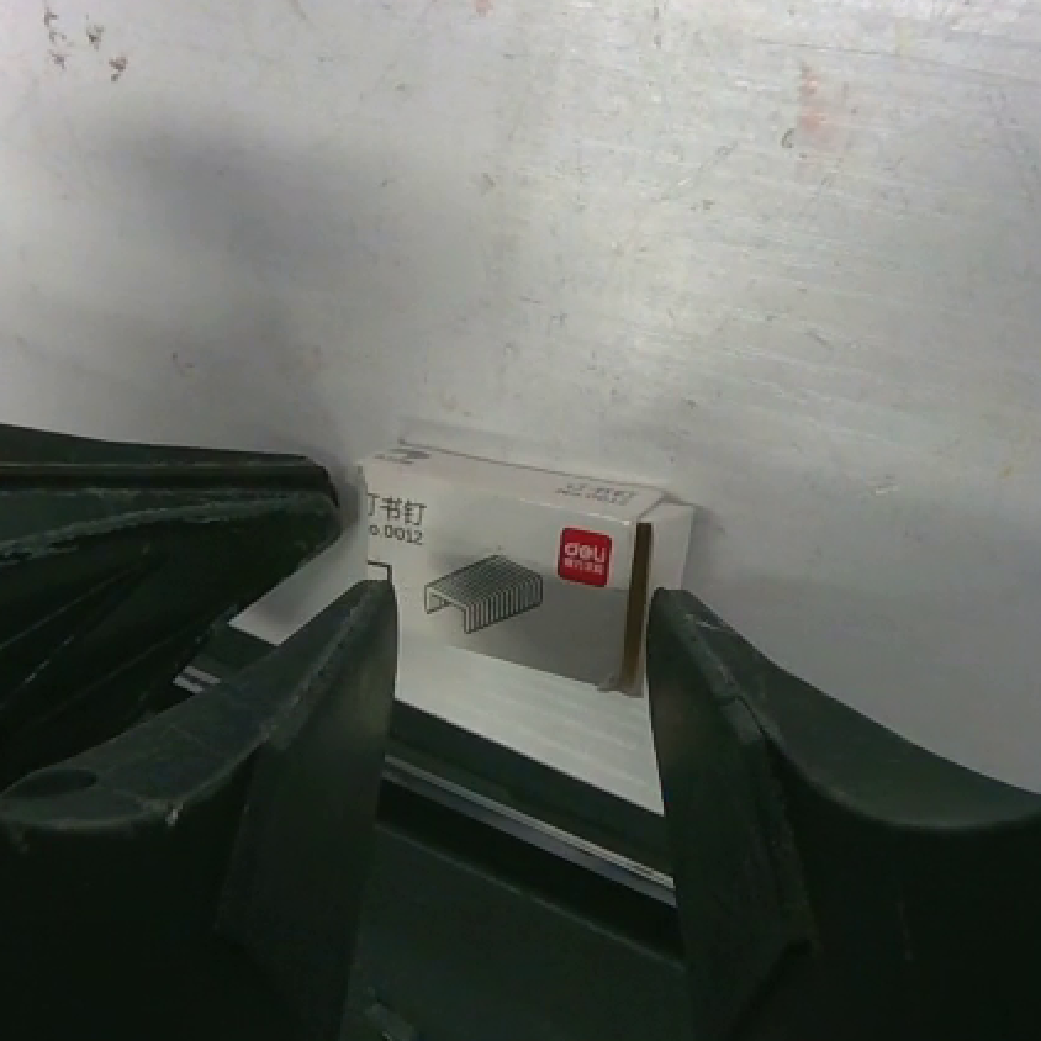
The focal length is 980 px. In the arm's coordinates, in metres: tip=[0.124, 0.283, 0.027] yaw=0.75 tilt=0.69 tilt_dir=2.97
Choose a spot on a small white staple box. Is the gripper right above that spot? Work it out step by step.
Small white staple box: at (509, 561)
Going straight down, the gripper lands at: (541, 587)
Offset right in the picture ≈ -0.006 m
Offset up in the picture ≈ 0.003 m
Picture right, in the arm's axes = (cos(yaw), sin(yaw)) = (cos(0.75), sin(0.75)) = (0.732, 0.682)
Picture up, in the arm's axes = (-sin(yaw), cos(yaw)) = (-0.682, 0.732)
Move = offset right · picture right + offset up · picture up = -0.006 · (0.732, 0.682) + 0.003 · (-0.682, 0.732) = (-0.006, -0.002) m
New position = tip + move = (0.124, 0.283) + (-0.006, -0.002) = (0.118, 0.281) m
Length of the move = √((-0.006)² + (-0.002)²) = 0.006 m
Lined up (within 0.02 m)? 0.006 < 0.02, so yes
